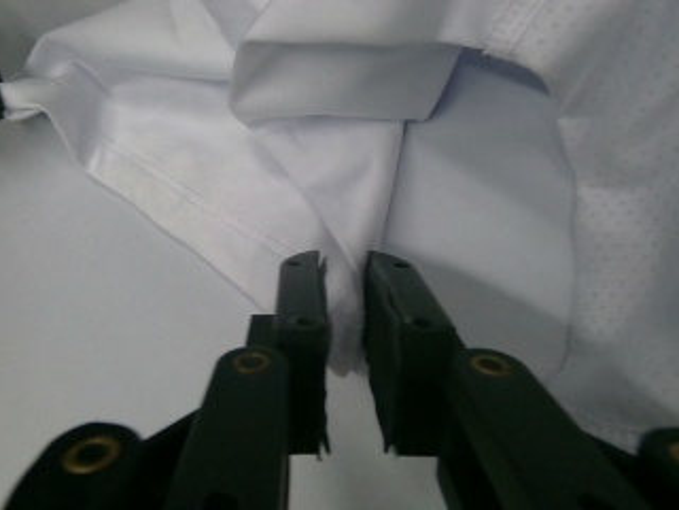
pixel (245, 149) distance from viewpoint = 134 millimeters
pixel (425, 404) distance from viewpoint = 73 millimeters
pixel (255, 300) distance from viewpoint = 117 millimeters
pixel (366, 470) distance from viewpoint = 105 millimeters
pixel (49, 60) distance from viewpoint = 153 millimeters
